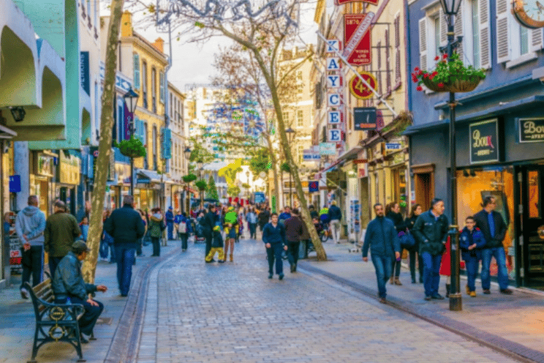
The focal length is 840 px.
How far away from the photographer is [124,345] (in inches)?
414

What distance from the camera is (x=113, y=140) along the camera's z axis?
33557 millimetres

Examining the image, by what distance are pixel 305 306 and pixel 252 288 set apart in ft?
11.5

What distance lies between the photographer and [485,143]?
17.0 metres

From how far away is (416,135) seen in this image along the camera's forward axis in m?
21.6

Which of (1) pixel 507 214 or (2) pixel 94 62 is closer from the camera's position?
(1) pixel 507 214

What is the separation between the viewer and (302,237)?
22157mm

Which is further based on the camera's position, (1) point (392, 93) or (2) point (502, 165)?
(1) point (392, 93)

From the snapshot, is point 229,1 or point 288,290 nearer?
point 288,290

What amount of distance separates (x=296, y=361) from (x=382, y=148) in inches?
765

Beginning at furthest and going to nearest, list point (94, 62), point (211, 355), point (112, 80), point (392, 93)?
point (94, 62), point (392, 93), point (112, 80), point (211, 355)

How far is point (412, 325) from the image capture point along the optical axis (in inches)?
477

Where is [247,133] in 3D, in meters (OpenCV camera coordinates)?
(-1.32, -2.58, 45.41)

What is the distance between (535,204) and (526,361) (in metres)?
7.48

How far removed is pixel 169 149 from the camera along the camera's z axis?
5231 centimetres

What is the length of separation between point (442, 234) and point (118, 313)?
5.73 meters

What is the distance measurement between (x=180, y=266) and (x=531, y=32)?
1361 centimetres

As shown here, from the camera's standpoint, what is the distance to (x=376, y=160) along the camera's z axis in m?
29.4

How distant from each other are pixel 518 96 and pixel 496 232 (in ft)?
8.45

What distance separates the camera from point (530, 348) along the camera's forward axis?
9.56m

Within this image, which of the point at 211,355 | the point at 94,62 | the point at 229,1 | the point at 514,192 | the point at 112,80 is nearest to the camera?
the point at 211,355

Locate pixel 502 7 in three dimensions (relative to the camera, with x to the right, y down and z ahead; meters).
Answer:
(4.55, -3.42, 16.60)

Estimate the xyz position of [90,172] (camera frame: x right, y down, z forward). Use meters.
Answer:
(-6.55, -0.33, 30.32)
